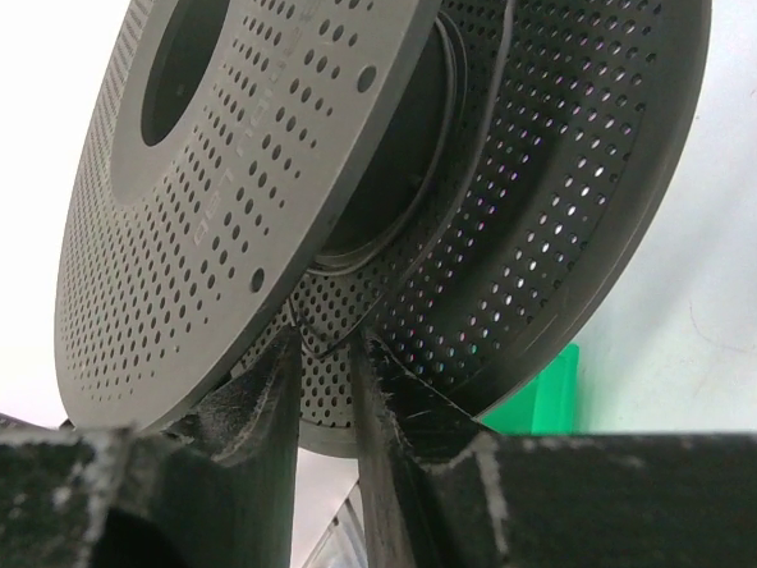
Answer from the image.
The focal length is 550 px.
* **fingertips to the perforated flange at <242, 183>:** 6 centimetres
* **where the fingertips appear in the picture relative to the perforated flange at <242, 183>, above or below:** below
